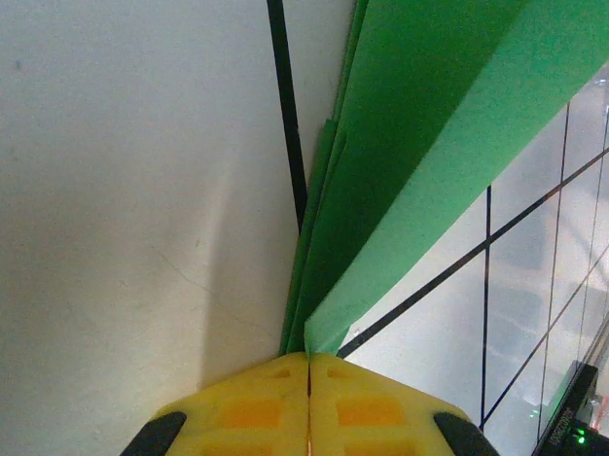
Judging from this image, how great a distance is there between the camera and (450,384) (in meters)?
0.161

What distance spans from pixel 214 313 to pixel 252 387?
16 millimetres

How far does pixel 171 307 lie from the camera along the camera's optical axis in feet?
0.228

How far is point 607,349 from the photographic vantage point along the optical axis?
1.517ft

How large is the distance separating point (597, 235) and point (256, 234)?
1.168 feet

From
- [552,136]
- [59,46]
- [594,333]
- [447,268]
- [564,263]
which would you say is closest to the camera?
[59,46]

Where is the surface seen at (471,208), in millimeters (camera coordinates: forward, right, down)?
(148, 64, -7)

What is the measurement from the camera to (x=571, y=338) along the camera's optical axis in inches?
12.46

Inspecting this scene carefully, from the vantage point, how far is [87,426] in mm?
63

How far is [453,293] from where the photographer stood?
149 mm

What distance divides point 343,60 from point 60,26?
0.189 feet

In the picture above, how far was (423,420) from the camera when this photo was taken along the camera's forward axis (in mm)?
61

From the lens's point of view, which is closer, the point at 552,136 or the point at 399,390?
the point at 399,390

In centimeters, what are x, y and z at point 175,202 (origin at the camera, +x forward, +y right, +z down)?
(6.7, -2.3, -0.4)

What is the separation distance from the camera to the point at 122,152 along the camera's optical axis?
0.196ft

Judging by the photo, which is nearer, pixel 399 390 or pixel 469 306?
pixel 399 390

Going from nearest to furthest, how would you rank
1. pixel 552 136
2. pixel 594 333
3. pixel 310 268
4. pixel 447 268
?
pixel 310 268 → pixel 447 268 → pixel 552 136 → pixel 594 333

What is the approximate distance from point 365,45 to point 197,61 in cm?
3.8

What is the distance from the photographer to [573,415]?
0.334 meters

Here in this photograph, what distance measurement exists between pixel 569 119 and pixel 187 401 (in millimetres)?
243

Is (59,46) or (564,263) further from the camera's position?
(564,263)

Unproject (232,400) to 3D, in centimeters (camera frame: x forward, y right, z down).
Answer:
(6.9, -1.3, 3.1)

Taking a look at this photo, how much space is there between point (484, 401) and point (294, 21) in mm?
197
